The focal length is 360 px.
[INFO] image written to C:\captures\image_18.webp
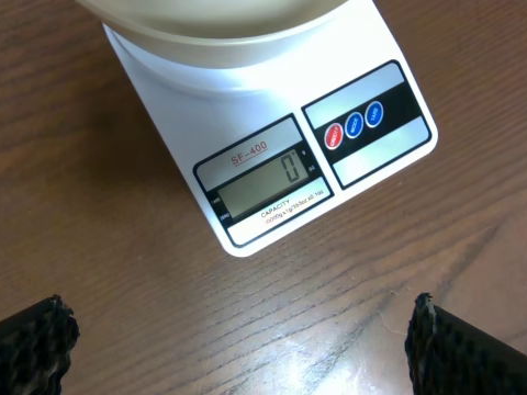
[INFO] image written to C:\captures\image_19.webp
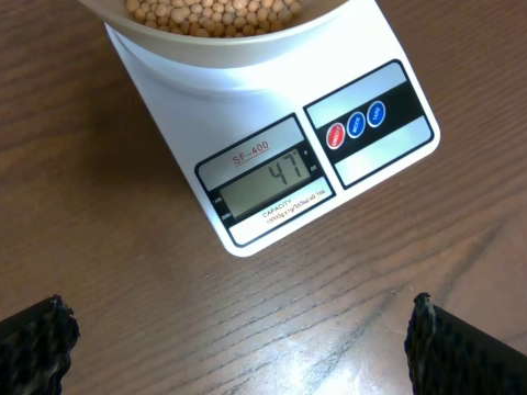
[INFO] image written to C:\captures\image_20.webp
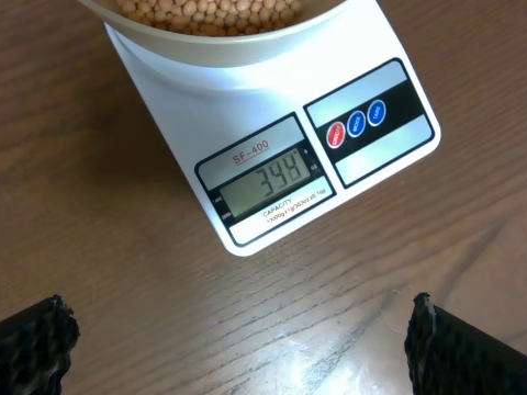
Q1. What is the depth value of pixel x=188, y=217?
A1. 21.4 centimetres

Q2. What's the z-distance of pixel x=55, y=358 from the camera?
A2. 9.0 centimetres

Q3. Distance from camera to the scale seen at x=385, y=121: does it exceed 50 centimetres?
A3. no

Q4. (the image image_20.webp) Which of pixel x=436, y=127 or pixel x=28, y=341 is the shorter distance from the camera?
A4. pixel x=28, y=341

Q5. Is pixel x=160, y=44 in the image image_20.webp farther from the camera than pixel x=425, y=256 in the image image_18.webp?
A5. no

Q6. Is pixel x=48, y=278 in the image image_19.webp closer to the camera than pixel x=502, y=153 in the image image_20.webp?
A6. yes

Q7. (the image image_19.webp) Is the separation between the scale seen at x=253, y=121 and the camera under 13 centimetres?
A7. no

